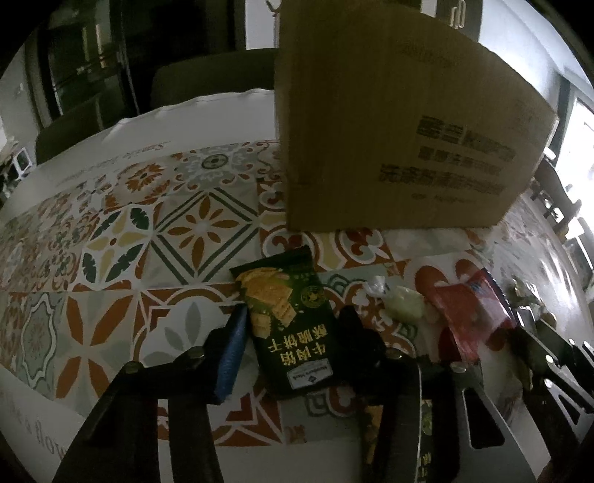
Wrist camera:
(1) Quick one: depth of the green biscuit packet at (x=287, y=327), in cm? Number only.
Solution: 11.0
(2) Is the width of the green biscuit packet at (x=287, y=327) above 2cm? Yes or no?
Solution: yes
